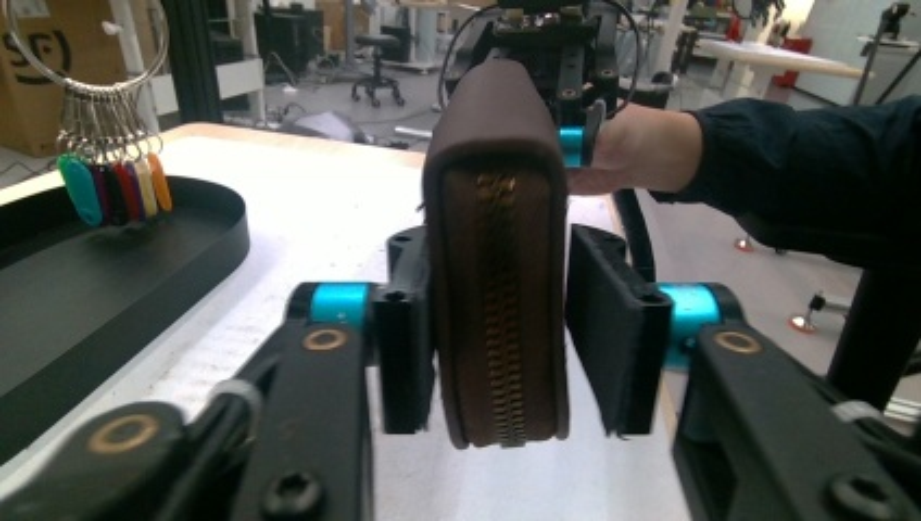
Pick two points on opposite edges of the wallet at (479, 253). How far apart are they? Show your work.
True size: about 2.3 cm
Edge pixels: (428, 255), (563, 250)
Apparent size = sqrt((563 - 428)^2 + (255 - 250)^2) = 135 px
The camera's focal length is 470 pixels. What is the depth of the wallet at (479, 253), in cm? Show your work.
Depth = focal length * true size / apparent size = 470 * 2.3 / 135 = 8.0 cm
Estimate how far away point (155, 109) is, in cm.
193.5
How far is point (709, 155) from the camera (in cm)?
32.3
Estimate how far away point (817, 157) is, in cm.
32.6
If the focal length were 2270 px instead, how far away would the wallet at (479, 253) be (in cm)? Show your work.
Depth = focal length * true size / apparent size = 2270 * 2.3 / 135 = 38.7 cm
